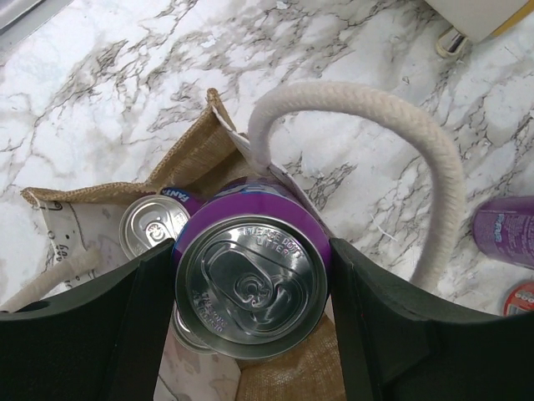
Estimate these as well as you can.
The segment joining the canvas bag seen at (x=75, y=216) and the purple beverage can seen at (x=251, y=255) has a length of 15.3 cm.
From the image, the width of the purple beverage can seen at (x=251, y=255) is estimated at 6.3 cm.
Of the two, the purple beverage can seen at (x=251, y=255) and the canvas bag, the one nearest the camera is the purple beverage can.
